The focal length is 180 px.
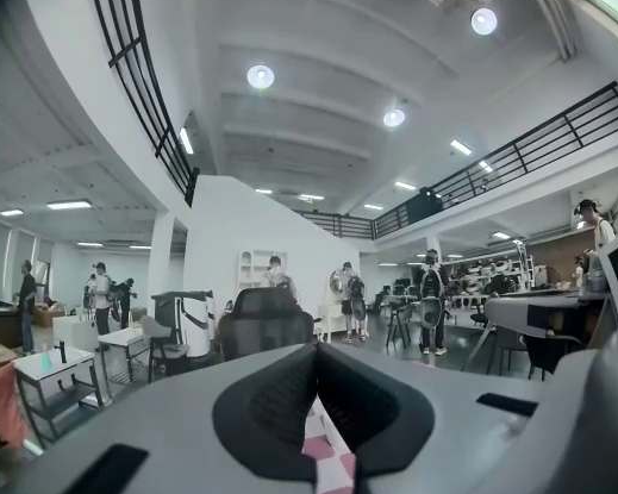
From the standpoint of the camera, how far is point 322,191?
29.525 feet

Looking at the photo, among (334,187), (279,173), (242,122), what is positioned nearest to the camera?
(242,122)

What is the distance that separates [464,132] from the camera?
4472 millimetres

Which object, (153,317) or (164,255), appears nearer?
(153,317)

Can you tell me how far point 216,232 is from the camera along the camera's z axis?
3.549m

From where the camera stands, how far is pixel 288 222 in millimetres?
4132

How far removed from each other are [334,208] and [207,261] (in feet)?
26.281

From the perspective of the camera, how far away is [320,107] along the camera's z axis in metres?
4.761

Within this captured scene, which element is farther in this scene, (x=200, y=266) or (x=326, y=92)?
(x=326, y=92)

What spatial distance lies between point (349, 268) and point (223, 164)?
19.385ft

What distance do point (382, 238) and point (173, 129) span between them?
21.543ft

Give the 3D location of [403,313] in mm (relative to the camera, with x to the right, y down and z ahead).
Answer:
(1700, 1199, 2903)

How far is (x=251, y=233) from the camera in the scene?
3.779m

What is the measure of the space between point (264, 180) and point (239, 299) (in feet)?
26.077

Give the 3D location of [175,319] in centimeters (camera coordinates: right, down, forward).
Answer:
(-170.7, 90.8, 190.5)

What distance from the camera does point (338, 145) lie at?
20.605 ft

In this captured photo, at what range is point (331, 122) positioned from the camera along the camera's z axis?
17.395ft

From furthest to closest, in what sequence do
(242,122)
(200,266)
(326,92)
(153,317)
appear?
(242,122)
(326,92)
(200,266)
(153,317)

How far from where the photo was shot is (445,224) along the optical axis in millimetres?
3962

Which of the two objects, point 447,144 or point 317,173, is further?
point 317,173

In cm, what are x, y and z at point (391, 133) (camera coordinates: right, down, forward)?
(286.4, -403.6, 548.6)

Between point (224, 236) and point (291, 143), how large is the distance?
175.52 inches

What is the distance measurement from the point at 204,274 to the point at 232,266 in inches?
23.65
